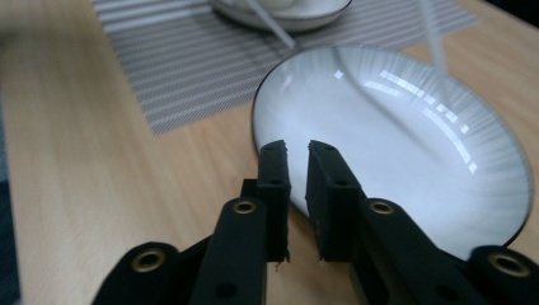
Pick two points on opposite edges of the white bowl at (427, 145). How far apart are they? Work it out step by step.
Physical size: about 17.4 cm
Edges: (254, 106), (531, 183)
Apparent size = sqrt((531 - 254)^2 + (183 - 106)^2) = 288 px
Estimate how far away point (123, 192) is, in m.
0.178
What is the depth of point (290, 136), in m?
0.200
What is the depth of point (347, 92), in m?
0.234
